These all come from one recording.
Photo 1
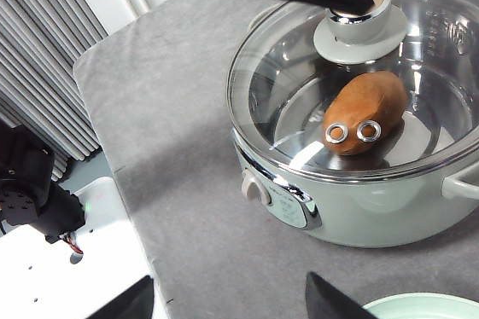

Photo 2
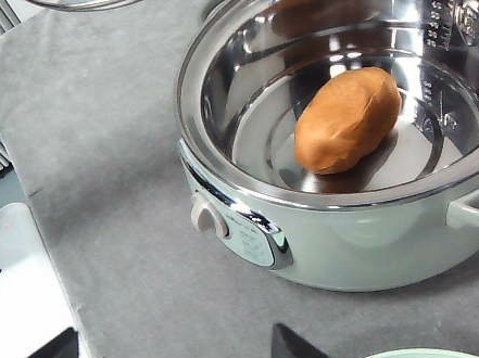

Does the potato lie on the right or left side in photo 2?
right

